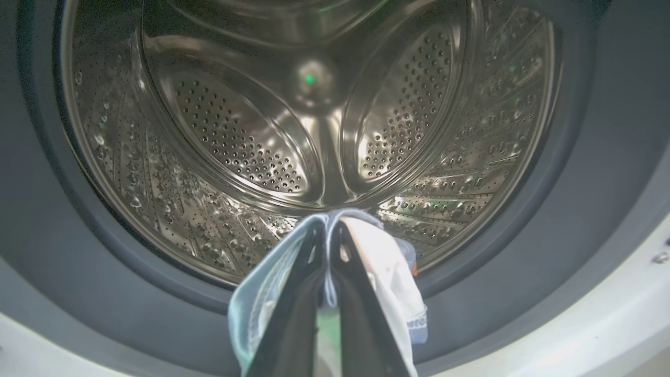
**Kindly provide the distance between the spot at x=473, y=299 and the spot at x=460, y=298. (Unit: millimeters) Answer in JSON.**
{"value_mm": 10}

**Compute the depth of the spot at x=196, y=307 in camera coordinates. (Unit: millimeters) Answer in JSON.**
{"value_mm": 198}

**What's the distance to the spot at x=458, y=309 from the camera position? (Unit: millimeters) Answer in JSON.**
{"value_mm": 192}

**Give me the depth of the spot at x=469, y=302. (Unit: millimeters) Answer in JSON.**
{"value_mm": 191}

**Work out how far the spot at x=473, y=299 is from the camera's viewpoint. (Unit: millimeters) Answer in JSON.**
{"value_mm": 190}

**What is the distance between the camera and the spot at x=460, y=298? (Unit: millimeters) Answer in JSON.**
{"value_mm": 197}

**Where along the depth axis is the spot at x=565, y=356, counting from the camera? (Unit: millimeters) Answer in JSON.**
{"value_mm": 168}

